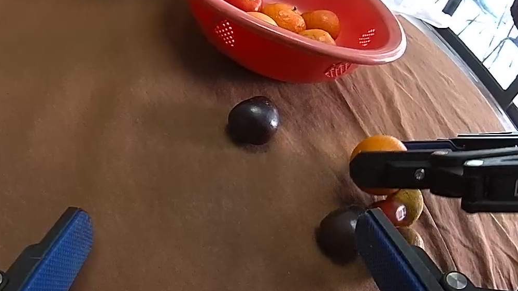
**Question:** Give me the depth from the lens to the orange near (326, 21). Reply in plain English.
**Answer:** Roughly 24.6 cm from the viewpoint.

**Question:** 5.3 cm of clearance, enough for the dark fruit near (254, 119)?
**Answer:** yes

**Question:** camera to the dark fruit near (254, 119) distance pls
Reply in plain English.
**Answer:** About 17.1 cm.

